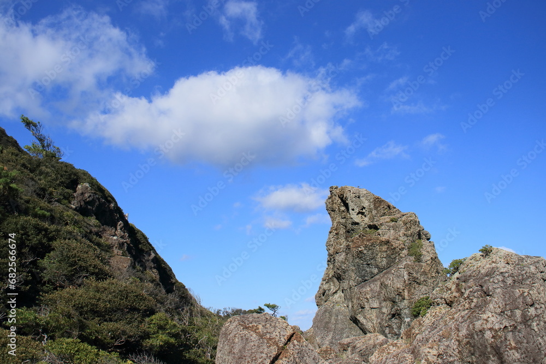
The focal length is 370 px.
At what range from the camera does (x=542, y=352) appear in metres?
12.5

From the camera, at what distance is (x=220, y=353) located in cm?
1114

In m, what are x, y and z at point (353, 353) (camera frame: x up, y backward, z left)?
(-11.17, -24.02, -5.25)

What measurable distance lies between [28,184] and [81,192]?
5.47 metres

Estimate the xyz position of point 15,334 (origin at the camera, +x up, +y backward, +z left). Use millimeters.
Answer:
(-5735, -13875, 9713)

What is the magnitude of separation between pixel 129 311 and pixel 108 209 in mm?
18525

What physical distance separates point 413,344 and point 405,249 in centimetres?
2876

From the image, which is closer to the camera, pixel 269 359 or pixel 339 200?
pixel 269 359

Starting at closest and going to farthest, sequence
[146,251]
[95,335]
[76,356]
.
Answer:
[76,356] < [95,335] < [146,251]

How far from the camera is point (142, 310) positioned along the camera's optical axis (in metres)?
22.1

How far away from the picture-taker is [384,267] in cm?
4266

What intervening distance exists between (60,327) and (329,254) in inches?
1550

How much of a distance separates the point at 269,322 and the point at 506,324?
879cm

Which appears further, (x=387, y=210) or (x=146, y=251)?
(x=387, y=210)

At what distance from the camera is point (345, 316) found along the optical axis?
4381 cm

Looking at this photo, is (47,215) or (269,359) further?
(47,215)

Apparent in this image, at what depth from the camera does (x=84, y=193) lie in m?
35.5

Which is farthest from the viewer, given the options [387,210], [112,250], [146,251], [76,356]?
[387,210]

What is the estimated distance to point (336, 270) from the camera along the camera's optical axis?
4841 cm

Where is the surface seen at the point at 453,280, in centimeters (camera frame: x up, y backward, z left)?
(-483, -1812, -887)

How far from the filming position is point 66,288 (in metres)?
20.6

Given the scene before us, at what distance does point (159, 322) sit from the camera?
21.6 m

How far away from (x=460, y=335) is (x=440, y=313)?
332 cm
